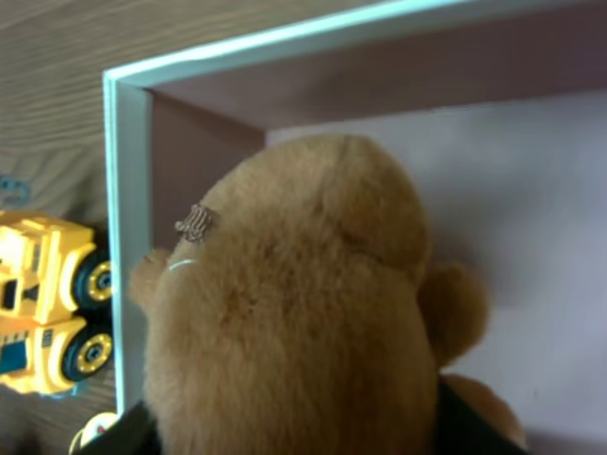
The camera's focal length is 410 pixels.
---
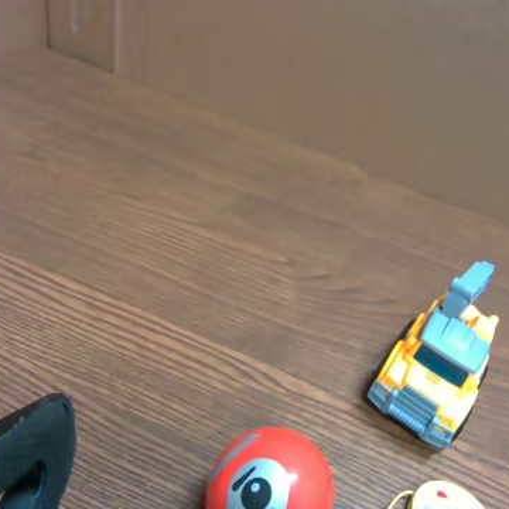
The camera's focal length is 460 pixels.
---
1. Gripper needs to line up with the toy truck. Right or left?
right
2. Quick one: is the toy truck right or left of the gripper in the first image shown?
left
